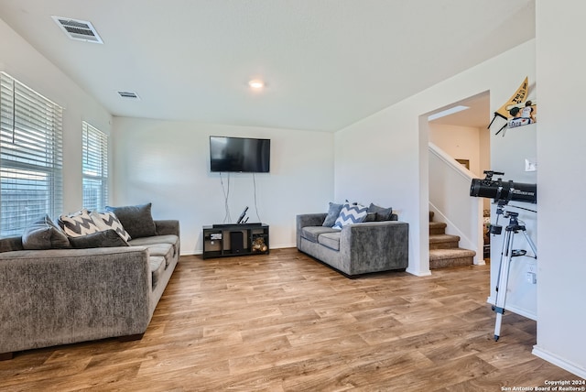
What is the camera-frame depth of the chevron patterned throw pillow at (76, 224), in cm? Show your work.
Edge pixels: (57, 222), (95, 212)
Physical size parallel to the image plane ≈ 35.2 cm
Size in the image = √((95 - 57)² + (222 - 212)²) = 39 px
Focal length ≈ 260 px
Depth = focal length × physical size / size in the image = 260 × 35.2 / 39 = 234.7 cm
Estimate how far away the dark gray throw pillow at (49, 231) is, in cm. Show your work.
Edge pixels: (21, 240), (69, 240)
Physical size parallel to the image plane ≈ 33.3 cm
Size in the image = 69 - 21 = 48 px
Depth = focal length × physical size / size in the image = 260 × 33.3 / 48 = 180.4 cm
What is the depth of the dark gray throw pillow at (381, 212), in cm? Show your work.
Edge pixels: (368, 209), (392, 215)
Physical size parallel to the image plane ≈ 34.6 cm
Size in the image = √((392 - 368)² + (215 - 209)²) = 25 px
Depth = focal length × physical size / size in the image = 260 × 34.6 / 25 = 359.8 cm
